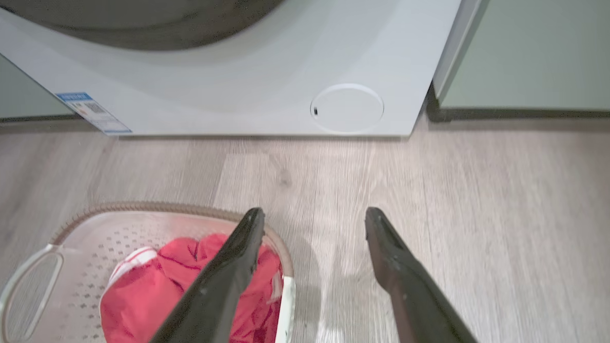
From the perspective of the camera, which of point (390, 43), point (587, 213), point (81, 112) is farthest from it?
point (81, 112)

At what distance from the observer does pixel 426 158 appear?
1.528 feet

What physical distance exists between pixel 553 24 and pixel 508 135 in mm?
245

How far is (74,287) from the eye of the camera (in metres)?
0.30

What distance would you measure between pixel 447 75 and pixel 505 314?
0.35m

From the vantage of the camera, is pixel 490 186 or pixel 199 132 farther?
pixel 199 132

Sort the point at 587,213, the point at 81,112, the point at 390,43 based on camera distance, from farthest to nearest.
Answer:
the point at 81,112
the point at 587,213
the point at 390,43

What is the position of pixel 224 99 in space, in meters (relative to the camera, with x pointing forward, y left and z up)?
(0.411, 0.127, 0.113)

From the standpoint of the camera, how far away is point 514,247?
366 millimetres

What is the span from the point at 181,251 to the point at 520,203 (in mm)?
541

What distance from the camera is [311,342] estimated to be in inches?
13.07

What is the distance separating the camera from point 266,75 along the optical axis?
361 millimetres

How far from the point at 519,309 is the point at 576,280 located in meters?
0.10

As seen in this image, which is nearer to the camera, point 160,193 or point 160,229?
point 160,229

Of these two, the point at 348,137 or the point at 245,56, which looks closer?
the point at 245,56

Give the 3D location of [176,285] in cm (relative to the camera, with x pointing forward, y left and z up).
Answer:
(33.0, 17.4, -15.5)

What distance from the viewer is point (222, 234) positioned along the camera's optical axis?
0.32 metres

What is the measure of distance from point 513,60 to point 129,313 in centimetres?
59.5

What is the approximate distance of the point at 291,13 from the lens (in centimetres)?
28.0

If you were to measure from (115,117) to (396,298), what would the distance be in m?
0.58

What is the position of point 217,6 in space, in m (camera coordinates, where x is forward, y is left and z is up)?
(0.248, 0.082, 0.153)

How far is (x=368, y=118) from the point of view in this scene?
1.385 ft

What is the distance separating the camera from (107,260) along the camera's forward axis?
0.33 m
